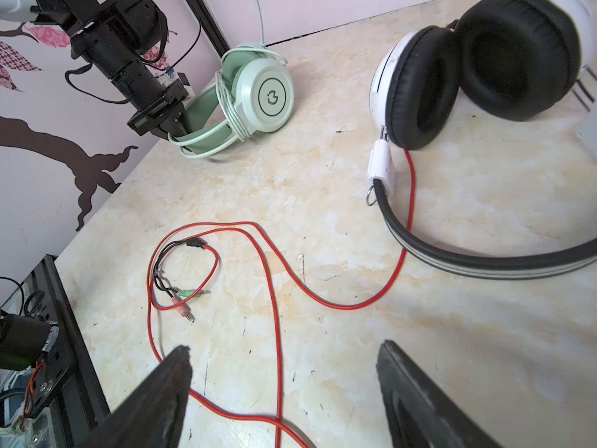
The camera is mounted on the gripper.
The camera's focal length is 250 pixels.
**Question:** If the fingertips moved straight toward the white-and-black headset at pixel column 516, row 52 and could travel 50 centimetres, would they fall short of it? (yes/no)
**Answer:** no

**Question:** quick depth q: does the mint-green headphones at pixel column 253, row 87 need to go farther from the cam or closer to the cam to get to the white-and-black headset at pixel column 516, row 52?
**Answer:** closer

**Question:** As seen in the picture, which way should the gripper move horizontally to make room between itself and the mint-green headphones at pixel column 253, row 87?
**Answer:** right

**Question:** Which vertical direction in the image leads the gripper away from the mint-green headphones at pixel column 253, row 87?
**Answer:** down

